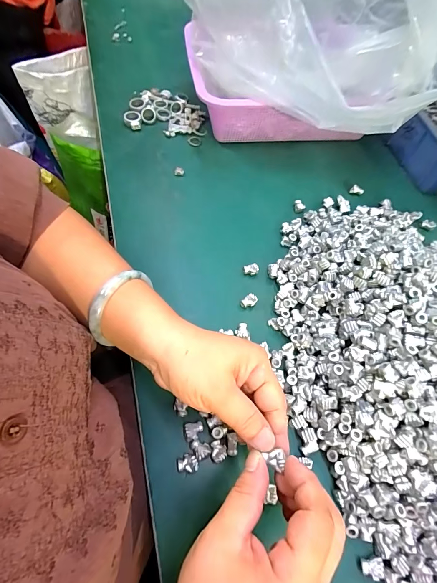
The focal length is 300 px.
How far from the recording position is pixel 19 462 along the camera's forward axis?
0.157 m

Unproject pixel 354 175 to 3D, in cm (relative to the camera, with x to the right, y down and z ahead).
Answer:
(20.4, -17.4, 45.2)

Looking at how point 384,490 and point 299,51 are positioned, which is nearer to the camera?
point 384,490

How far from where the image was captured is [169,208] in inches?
15.78

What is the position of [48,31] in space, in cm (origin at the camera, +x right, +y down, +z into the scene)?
(-48.6, -74.3, 86.4)

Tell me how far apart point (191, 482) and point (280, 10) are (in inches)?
19.10

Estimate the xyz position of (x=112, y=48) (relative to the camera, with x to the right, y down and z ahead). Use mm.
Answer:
(-193, -443, 551)

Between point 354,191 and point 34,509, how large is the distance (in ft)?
1.565

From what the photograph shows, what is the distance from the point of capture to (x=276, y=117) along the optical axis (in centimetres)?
42.4

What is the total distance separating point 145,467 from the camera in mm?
263

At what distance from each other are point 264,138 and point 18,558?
508 millimetres

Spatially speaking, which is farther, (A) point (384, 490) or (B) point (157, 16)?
(B) point (157, 16)

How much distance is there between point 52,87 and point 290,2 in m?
0.512

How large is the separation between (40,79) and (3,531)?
2.449ft

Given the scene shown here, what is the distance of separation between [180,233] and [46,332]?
0.742 feet

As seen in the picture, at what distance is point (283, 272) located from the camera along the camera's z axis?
1.175ft

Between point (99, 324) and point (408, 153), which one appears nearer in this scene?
point (99, 324)

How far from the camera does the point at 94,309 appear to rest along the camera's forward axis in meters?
0.233

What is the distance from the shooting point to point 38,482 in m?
0.159

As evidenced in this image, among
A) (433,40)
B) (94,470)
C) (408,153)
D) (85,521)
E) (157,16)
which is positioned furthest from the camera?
(157,16)

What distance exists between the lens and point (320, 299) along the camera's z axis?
1.057ft

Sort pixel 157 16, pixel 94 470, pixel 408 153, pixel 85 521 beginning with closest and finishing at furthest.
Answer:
pixel 85 521 < pixel 94 470 < pixel 408 153 < pixel 157 16

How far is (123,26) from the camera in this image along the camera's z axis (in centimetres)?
56.9
